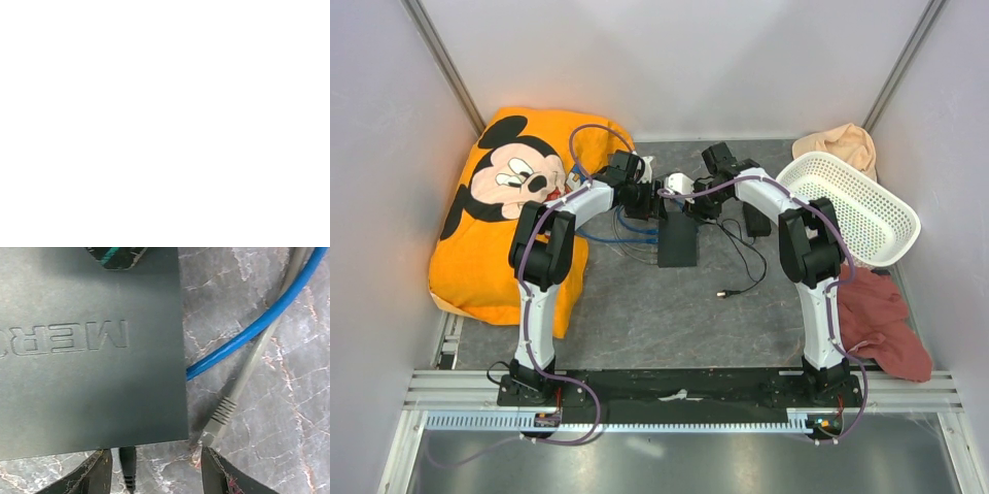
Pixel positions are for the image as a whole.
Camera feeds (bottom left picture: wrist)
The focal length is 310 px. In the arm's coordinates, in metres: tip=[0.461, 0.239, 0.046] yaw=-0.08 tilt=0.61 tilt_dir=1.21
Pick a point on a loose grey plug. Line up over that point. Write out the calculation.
Loose grey plug: at (222, 417)
Going straight down, the gripper lands at: (146, 435)
Error right in the image: about 0.039 m
Error up in the image: about 0.012 m
Image right, in the arm's axes = (cos(yaw), sin(yaw)) = (cos(-0.08), sin(-0.08)) = (0.997, -0.080)
Image up, in the arm's axes = (-sin(yaw), cos(yaw)) = (0.080, 0.997)
Move = error right * image right + error up * image up = 0.039 * (0.997, -0.080) + 0.012 * (0.080, 0.997) = (0.040, 0.009) m
Target = tip + move = (0.461, 0.239) + (0.040, 0.009) = (0.501, 0.248) m
Length of the move = sqrt(0.040^2 + 0.009^2) = 0.041 m
Lined up already (within 0.02 m)? 0.041 >= 0.02, so no
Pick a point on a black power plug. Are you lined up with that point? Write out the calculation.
Black power plug: at (127, 464)
Going straight down, the gripper lands at: (146, 435)
Error right in the image: about -0.014 m
Error up in the image: about -0.003 m
Image right, in the arm's axes = (cos(yaw), sin(yaw)) = (cos(-0.08), sin(-0.08)) = (0.997, -0.080)
Image up, in the arm's axes = (-sin(yaw), cos(yaw)) = (0.080, 0.997)
Move = error right * image right + error up * image up = -0.014 * (0.997, -0.080) + (-0.003) * (0.080, 0.997) = (-0.014, -0.002) m
Target = tip + move = (0.461, 0.239) + (-0.014, -0.002) = (0.447, 0.237) m
Length of the move = sqrt((-0.014)^2 + (-0.002)^2) = 0.014 m
Lined up (within 0.02 m)? 0.014 < 0.02, so yes
